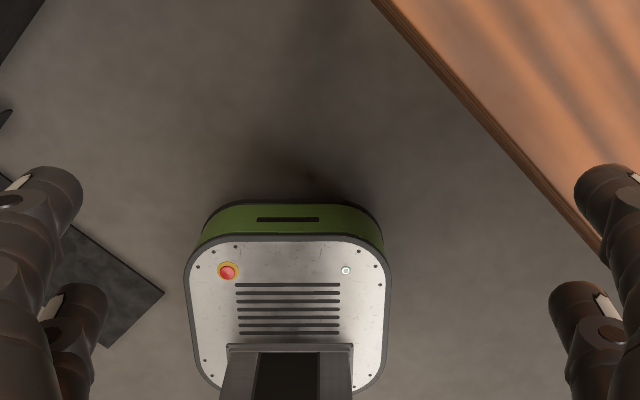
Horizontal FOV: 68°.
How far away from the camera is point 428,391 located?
1.492m

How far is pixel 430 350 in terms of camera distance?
1.424 m

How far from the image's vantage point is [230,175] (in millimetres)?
1193

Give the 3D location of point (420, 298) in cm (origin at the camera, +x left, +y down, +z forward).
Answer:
(-28.8, 28.2, 134.6)

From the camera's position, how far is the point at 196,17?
1.039 m

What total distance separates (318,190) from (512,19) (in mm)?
972

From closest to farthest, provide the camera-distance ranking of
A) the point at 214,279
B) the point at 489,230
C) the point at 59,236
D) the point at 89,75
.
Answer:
1. the point at 59,236
2. the point at 214,279
3. the point at 89,75
4. the point at 489,230

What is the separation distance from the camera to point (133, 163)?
3.873ft

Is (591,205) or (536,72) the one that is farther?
(536,72)

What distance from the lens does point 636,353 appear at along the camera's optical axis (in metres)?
0.063

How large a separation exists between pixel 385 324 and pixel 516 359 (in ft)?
2.013

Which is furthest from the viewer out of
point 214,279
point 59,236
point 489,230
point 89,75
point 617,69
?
point 489,230

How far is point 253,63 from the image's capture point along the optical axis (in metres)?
1.079

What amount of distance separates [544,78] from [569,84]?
1.5 centimetres

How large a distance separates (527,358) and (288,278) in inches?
34.34

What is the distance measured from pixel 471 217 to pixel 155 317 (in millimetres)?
940

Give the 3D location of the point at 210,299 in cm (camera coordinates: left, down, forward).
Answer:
(24.3, 22.1, 104.5)

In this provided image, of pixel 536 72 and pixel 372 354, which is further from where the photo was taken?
pixel 372 354

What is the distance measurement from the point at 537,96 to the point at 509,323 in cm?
127.3

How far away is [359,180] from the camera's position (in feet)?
3.928

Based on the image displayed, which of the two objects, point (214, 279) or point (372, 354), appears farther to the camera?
point (372, 354)

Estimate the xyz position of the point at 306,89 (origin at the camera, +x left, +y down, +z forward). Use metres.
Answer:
(0.032, -0.259, 1.103)

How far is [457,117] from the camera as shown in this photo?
1130mm
